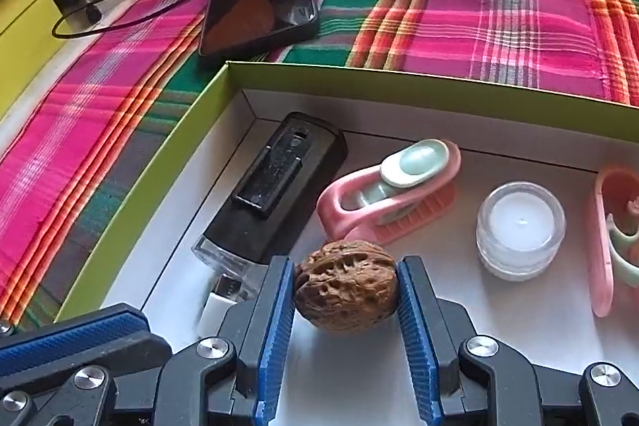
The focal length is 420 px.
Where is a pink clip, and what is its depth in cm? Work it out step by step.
Position in the image: (429, 200)
Endpoints: (322, 225), (453, 180)
Apparent span = √((453 - 322)² + (225 - 180)²) = 139 px
Real span ≈ 4.3 cm
Distance = focal length · real span / apparent span = 420 · 4.3 / 139 = 13.0 cm
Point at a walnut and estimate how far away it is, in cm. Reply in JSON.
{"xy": [346, 285], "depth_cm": 10.7}
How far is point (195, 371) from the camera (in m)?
0.070
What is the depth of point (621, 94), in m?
0.153
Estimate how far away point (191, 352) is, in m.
0.076
